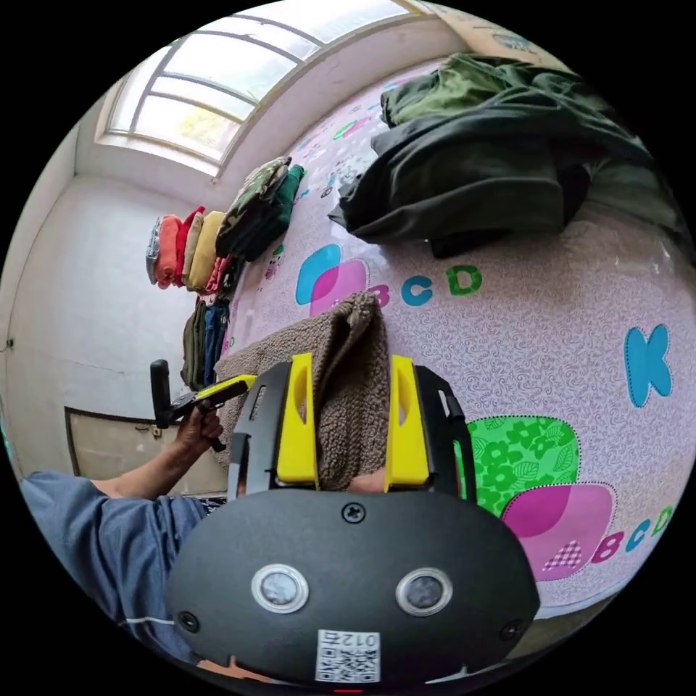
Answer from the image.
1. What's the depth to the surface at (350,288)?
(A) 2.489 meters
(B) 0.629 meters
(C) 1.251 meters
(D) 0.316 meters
(D) 0.316 meters
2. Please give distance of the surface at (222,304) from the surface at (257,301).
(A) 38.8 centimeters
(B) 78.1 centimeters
(A) 38.8 centimeters
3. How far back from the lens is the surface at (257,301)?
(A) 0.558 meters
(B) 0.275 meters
(A) 0.558 meters
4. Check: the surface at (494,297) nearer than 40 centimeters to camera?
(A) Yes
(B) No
(A) Yes
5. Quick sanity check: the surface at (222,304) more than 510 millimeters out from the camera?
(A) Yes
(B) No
(A) Yes
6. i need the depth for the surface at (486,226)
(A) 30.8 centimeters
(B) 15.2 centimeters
(B) 15.2 centimeters
